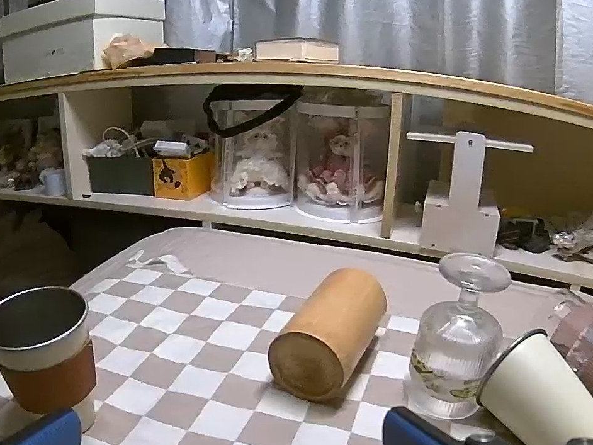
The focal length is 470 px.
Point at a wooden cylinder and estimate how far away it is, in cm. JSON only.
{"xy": [328, 341], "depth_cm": 34.8}
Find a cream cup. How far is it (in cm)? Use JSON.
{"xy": [544, 401], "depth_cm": 28.2}
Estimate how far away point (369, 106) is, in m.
0.740
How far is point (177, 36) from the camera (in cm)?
102.0
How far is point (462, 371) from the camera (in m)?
0.330
